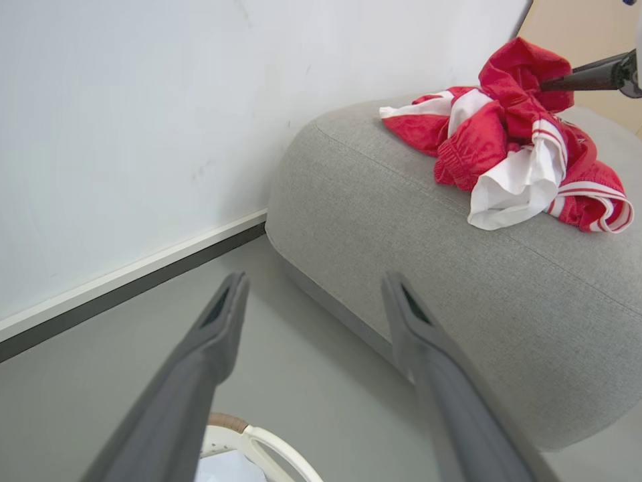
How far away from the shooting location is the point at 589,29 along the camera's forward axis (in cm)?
108.4

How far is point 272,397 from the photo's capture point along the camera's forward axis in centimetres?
47.4

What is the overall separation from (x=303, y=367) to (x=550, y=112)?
485mm

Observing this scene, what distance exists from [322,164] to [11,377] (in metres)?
0.51

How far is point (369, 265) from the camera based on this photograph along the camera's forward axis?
17.90 inches

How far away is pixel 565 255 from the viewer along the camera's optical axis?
35.0cm

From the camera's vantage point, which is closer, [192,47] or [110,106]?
[110,106]

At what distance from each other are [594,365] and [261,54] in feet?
1.88

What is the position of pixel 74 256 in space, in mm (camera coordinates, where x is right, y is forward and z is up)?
(-337, 423, -22)

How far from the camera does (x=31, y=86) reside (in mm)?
286

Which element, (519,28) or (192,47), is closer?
(192,47)

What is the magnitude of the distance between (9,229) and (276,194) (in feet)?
1.14

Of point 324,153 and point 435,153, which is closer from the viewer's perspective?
point 435,153

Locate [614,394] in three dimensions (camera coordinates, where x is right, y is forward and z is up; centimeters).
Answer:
(30.2, 33.9, -15.8)

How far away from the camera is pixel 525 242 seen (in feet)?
1.18

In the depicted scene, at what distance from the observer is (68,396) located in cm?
40.5

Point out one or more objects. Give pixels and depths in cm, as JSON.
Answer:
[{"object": "light-grey seat", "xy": [481, 281], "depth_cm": 37.3}]

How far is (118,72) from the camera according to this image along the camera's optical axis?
1.121ft
